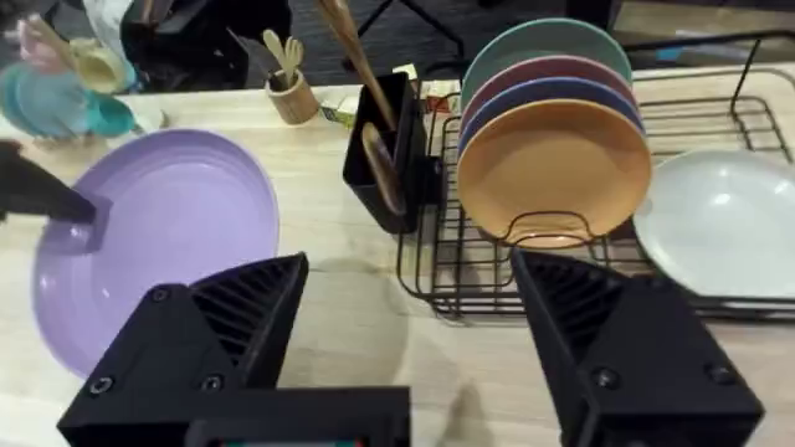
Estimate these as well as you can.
Depth check: which is nearer the camera, the dark utensil holder at 386,163 or the orange-tan plate at 553,168?
the dark utensil holder
Compute the depth of the white dish at 721,216 in camera coordinates. I need it in inches.
about 17.8 in
narrower than 9 in, the orange-tan plate at 553,168?
yes
Checking: how far is the rack at 745,304 from my camera right now? I need it in inches.
about 15.8 in
Please estimate how far the rack at 745,304 lies from the dark utensil holder at 386,163. I need it in inches.
about 13.7 in
